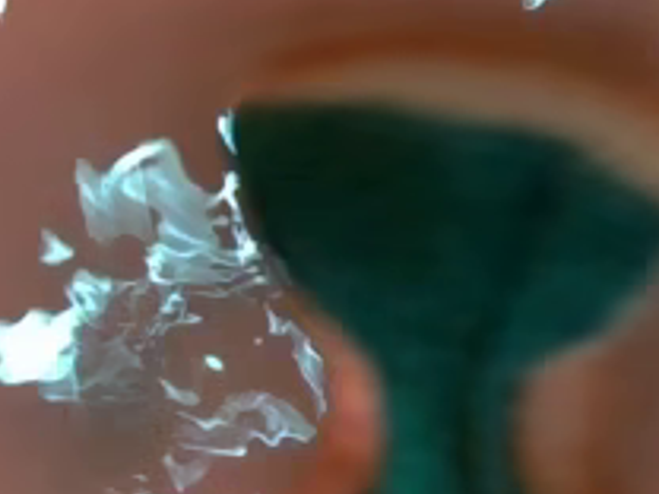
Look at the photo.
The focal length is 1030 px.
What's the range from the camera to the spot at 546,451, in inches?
5.2
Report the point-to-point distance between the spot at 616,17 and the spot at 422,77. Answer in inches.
0.9
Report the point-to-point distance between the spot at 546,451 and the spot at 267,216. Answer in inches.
1.8
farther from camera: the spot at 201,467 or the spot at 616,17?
spot at 201,467
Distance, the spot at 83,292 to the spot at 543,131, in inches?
2.3
